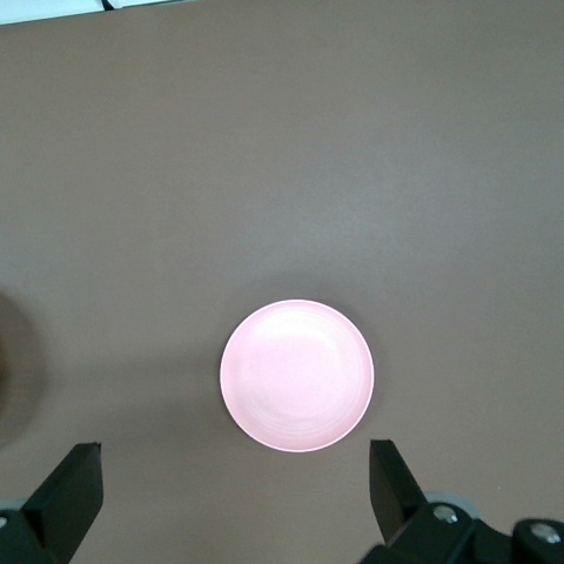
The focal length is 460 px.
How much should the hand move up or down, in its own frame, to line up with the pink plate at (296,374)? 10.9 centimetres down
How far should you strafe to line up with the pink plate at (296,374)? 5.5 centimetres to the right
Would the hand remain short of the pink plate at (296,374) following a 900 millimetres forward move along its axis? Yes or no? no
